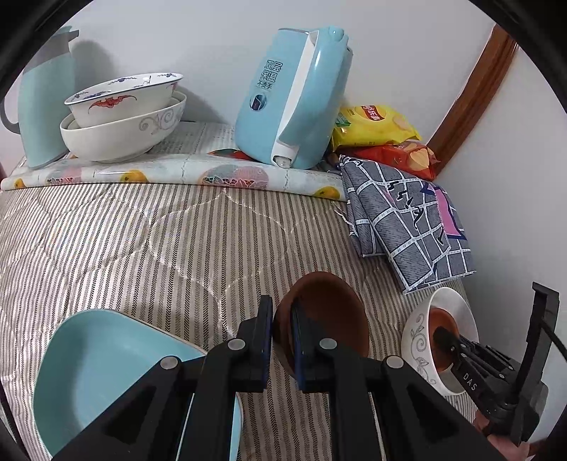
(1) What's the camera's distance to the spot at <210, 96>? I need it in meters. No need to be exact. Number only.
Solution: 0.31
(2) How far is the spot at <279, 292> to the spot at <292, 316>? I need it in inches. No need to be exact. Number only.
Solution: 4
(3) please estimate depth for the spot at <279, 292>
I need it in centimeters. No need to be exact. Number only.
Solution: 20
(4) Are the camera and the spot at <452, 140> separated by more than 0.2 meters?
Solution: yes
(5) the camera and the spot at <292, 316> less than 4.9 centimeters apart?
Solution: no
